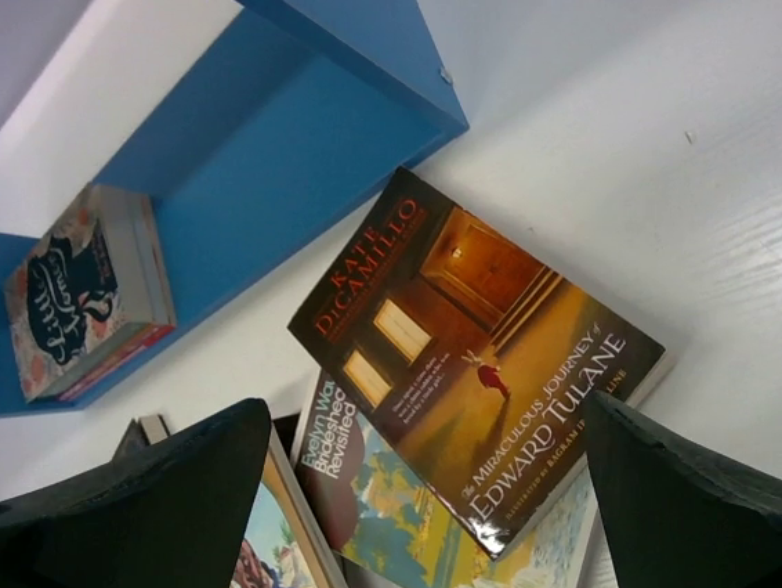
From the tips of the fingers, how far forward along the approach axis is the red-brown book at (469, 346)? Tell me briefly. That'd be 100 mm.
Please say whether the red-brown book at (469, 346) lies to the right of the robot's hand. Yes.
